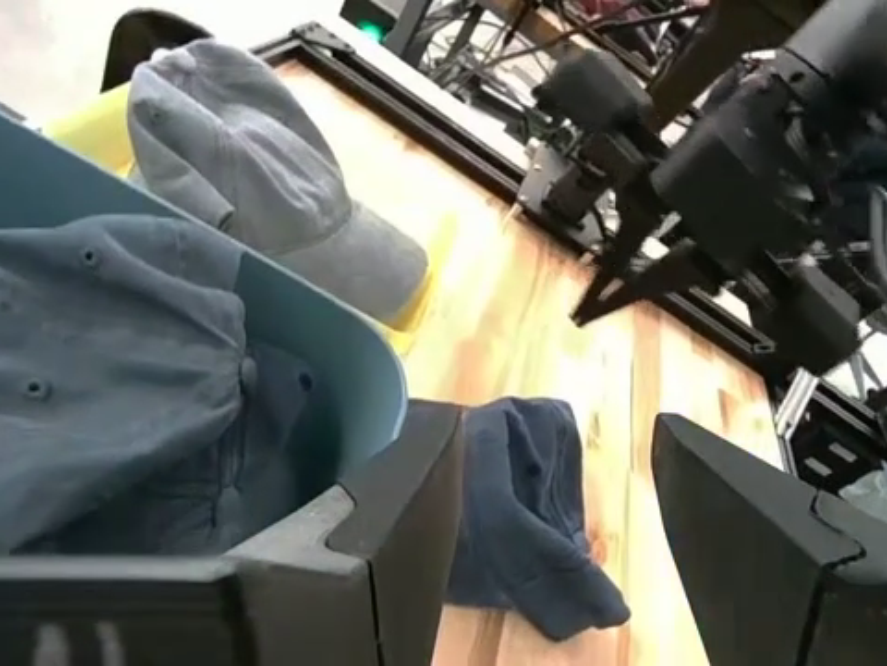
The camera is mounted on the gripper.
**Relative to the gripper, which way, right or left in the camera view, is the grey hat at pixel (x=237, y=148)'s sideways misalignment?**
Left.

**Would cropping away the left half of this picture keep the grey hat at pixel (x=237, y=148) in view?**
No.

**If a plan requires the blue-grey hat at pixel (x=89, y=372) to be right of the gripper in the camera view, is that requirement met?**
No.

